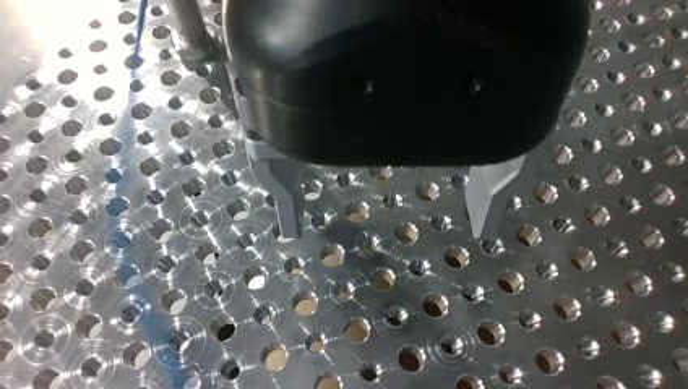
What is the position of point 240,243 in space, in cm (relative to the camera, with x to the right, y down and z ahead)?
(-4.0, 1.3, 18.3)

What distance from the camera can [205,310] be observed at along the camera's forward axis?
0.559ft

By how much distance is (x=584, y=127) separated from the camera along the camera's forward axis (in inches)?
8.00

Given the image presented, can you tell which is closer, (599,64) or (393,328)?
(393,328)

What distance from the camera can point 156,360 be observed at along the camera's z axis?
0.16 metres

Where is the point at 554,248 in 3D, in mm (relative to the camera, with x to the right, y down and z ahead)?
(74, 14, 180)

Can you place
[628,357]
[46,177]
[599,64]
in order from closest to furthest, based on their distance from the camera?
[628,357], [46,177], [599,64]

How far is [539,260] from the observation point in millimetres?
178

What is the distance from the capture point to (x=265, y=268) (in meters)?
0.18

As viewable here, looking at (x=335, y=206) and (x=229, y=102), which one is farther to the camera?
(x=229, y=102)

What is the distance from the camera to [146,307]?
171mm

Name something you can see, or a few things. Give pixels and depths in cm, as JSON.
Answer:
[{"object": "grey post", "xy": [190, 33], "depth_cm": 20.8}]

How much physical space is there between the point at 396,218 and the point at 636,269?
87 mm

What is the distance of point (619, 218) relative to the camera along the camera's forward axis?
0.608ft

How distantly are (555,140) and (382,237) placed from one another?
0.274 feet

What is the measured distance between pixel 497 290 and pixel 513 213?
0.105 ft

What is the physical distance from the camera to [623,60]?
218 millimetres

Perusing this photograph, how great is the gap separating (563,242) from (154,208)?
153mm
